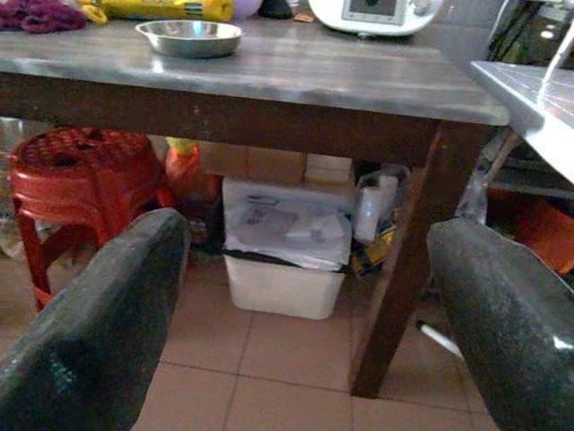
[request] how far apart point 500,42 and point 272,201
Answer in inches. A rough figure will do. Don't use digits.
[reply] twenty-seven inches
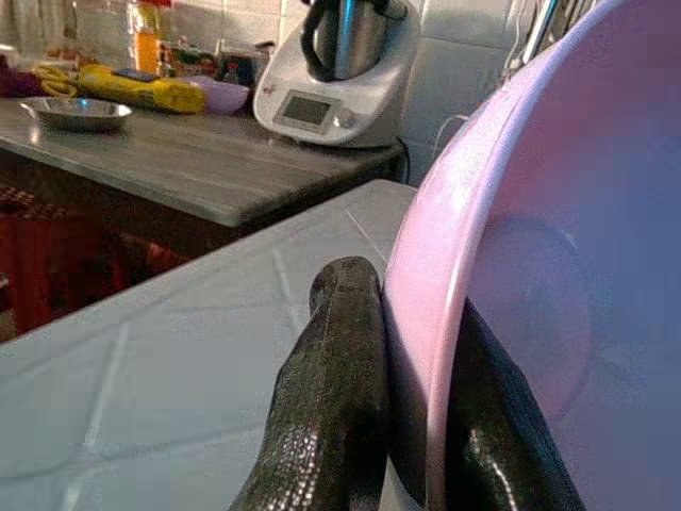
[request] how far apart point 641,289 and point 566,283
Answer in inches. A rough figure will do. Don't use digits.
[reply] one inch
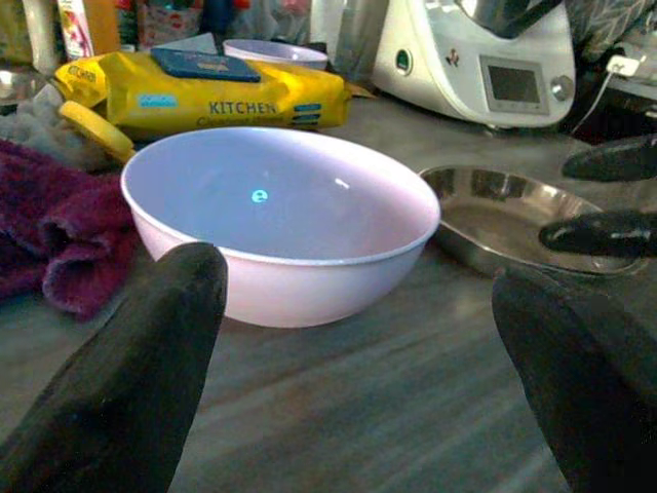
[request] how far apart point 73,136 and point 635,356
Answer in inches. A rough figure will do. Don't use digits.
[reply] twelve inches
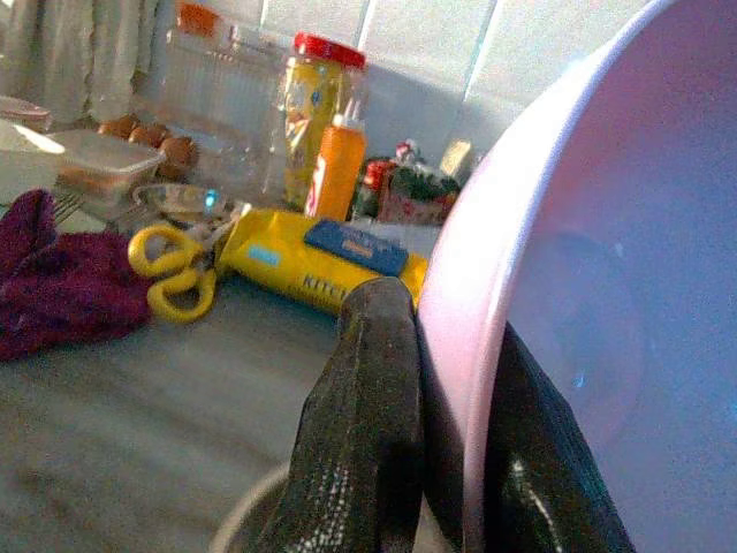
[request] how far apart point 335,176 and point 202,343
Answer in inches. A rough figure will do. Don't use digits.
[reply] eleven inches
